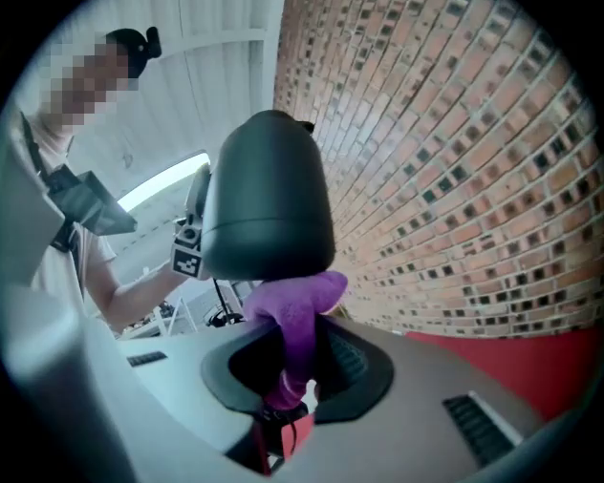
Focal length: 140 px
**Question:** Which is farther from the spot the photo was taken from, point (344, 339) or point (421, 165)? Reply in plain English.
**Answer:** Comparing point (344, 339) with point (421, 165), the object at greater depth is point (421, 165).

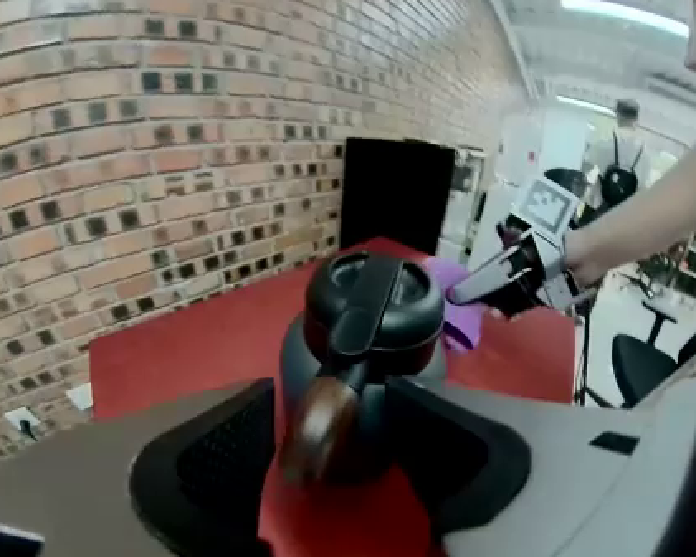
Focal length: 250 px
**Question:** Which is farther from the spot the photo was taken from, point (480, 230) or point (508, 96)? Reply in plain English.
**Answer:** Comparing point (480, 230) with point (508, 96), the object at greater depth is point (508, 96).

